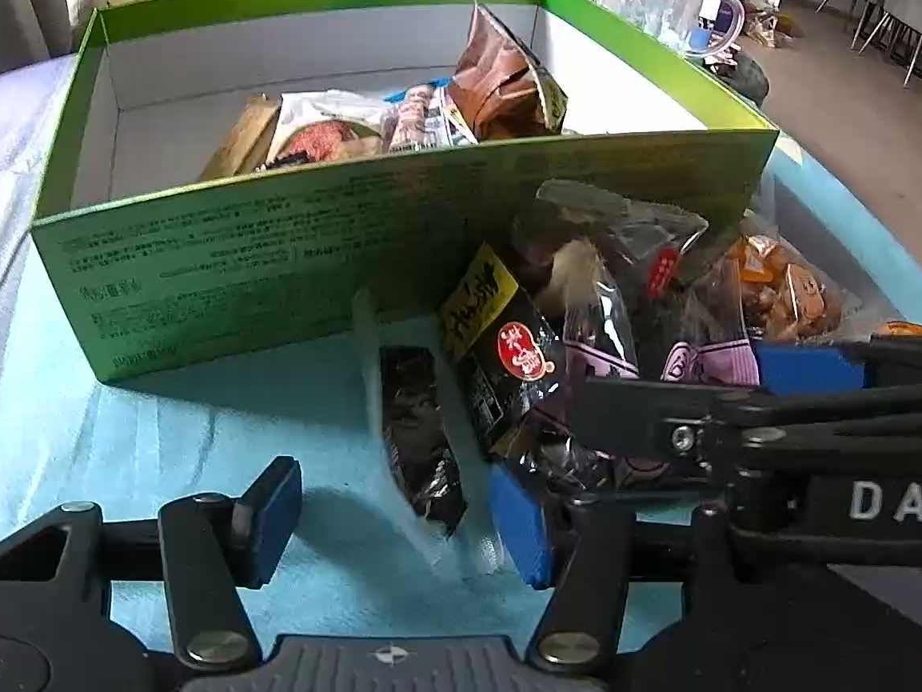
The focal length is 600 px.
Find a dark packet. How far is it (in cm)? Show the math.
Pixel: (421, 437)
Opposite edges: (386, 448), (444, 434)
Apparent size = √((444 - 386)² + (448 - 434)²) = 60 px
True size ≈ 1.7 cm
Distance = focal length · true size / apparent size = 600 · 1.7 / 60 = 17.0 cm
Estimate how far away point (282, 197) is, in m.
0.156
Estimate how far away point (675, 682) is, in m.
0.050
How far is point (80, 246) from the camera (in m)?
0.144
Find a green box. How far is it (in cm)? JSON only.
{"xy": [313, 269], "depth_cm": 17.9}
